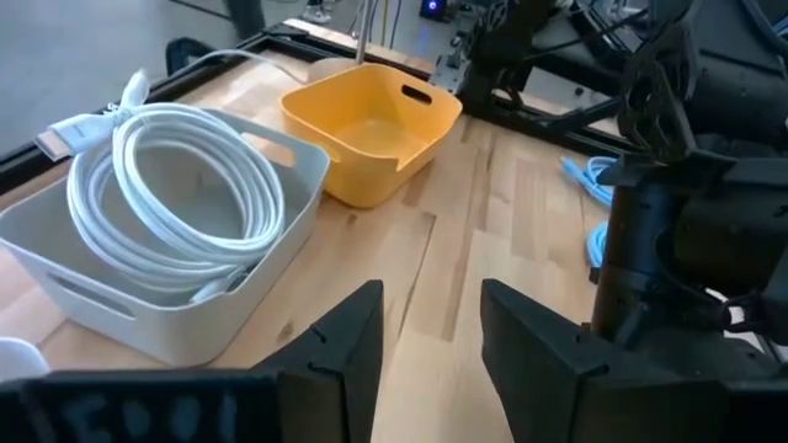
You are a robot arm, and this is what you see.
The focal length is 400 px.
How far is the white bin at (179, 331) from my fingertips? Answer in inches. My estimate: 7.5in.
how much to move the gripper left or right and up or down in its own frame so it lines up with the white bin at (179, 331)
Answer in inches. The gripper should go 5.5in left and 3.3in down.
